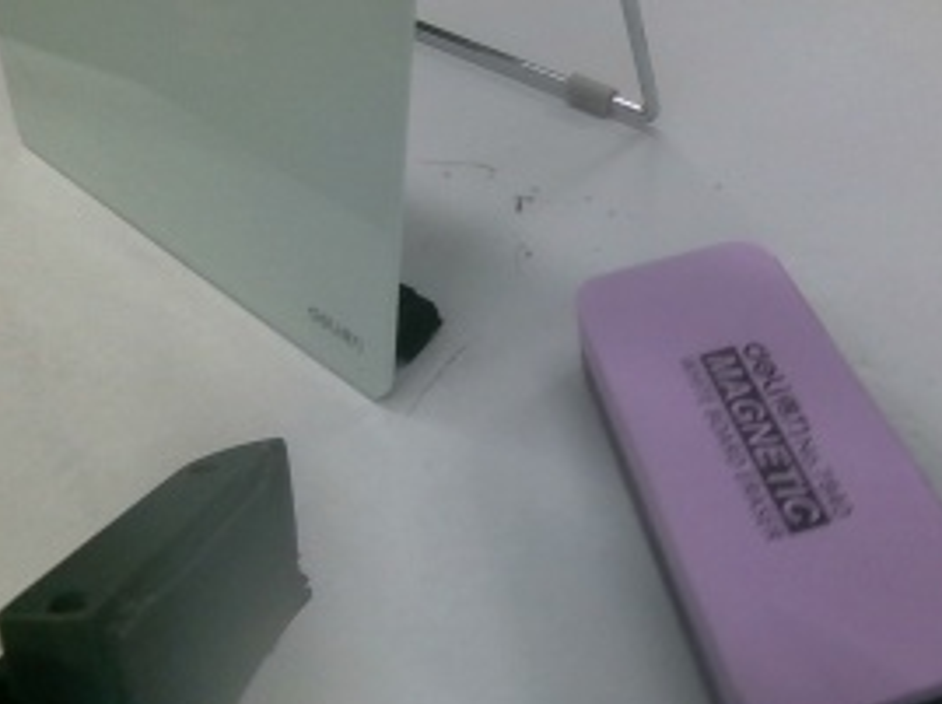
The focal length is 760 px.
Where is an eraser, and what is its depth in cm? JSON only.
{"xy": [796, 520], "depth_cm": 14.1}
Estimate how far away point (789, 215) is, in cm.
23.3
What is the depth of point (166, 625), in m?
0.065
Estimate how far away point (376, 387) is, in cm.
19.7
